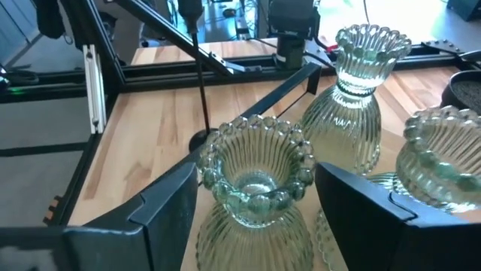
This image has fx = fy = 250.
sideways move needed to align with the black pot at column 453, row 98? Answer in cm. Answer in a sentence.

The lateral offset of the black pot at column 453, row 98 from the gripper fingertips is 27.1 cm to the right.

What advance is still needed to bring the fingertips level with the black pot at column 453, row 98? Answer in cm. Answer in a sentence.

The approach depth from the fingertips to the black pot at column 453, row 98 is about 22.1 cm.

